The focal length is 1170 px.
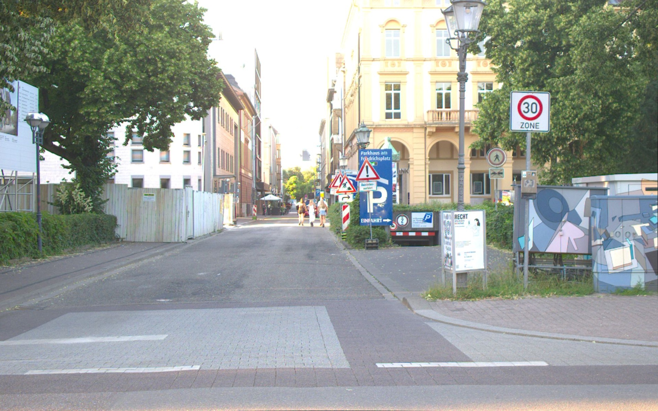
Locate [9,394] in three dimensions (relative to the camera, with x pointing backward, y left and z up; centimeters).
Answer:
(-905, 244, -148)

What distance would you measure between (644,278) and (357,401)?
31.5 ft

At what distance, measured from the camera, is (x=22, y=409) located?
8.21 m

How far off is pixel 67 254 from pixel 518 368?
23259 millimetres

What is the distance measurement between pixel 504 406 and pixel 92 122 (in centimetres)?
3435

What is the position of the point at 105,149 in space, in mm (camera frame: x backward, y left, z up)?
(-42806, 8072, 1884)

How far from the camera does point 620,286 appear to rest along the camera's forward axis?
1679cm

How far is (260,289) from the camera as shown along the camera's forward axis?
20.8 meters

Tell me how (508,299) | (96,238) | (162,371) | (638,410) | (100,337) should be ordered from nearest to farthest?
(638,410)
(162,371)
(100,337)
(508,299)
(96,238)

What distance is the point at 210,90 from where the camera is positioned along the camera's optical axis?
42.5 metres

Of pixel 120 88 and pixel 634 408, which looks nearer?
pixel 634 408

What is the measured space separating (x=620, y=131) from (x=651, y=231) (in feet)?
113

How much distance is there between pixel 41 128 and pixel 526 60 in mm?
23505

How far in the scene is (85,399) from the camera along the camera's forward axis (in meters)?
8.68

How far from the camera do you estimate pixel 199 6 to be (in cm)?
4267

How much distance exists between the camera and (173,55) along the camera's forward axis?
38.6 metres

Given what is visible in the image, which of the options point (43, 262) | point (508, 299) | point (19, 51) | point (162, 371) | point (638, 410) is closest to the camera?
point (638, 410)

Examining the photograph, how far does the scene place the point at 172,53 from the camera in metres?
38.6

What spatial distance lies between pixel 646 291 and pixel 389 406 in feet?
31.5

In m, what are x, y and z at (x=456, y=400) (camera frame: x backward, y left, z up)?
(-8.41, -0.93, -1.42)

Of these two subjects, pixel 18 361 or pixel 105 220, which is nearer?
pixel 18 361

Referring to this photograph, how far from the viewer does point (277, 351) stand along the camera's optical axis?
451 inches

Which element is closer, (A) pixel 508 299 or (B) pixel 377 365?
(B) pixel 377 365
